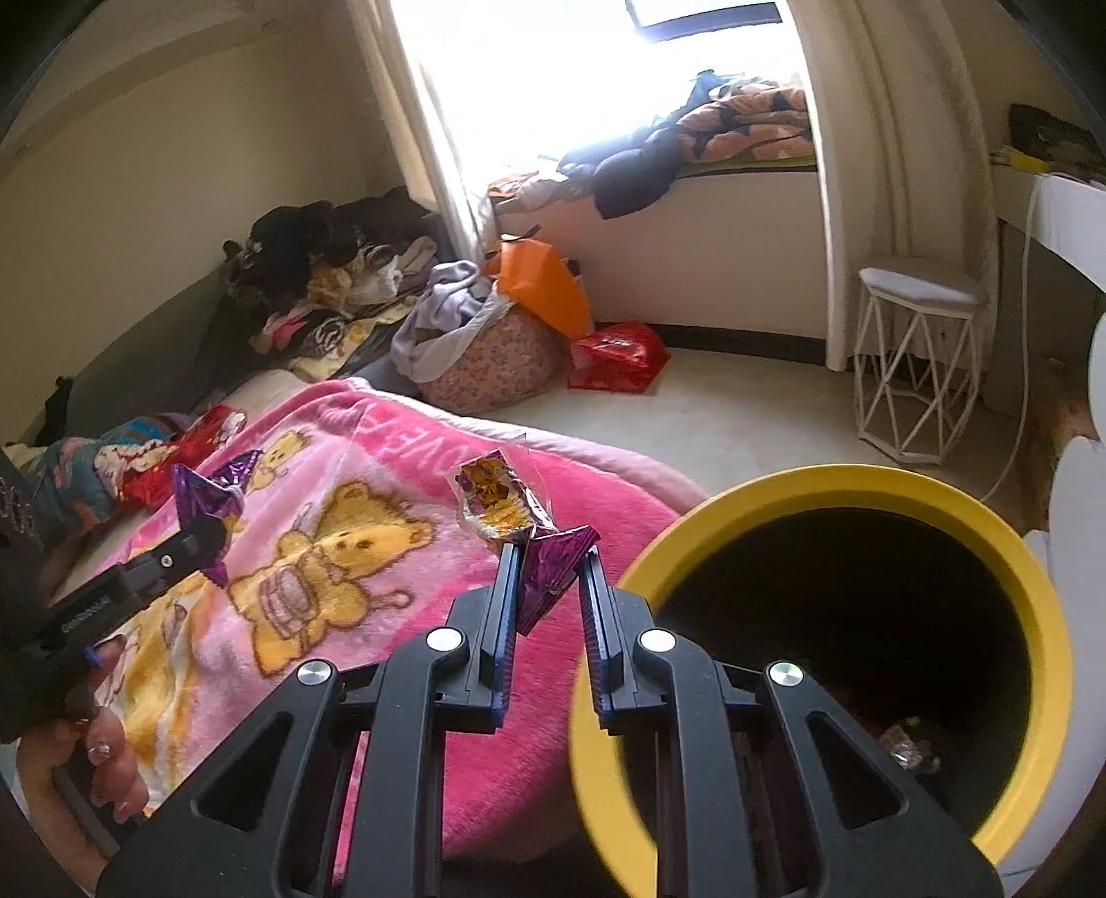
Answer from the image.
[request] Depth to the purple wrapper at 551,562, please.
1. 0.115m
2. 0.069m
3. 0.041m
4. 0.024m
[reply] 1. 0.115m
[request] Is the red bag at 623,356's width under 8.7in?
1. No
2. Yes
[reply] 1. No
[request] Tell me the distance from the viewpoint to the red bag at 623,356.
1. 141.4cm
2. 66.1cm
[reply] 1. 141.4cm
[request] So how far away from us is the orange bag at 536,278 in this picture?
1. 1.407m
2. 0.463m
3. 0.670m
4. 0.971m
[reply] 1. 1.407m
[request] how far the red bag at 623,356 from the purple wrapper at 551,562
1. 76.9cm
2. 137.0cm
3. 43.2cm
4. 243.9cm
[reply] 2. 137.0cm
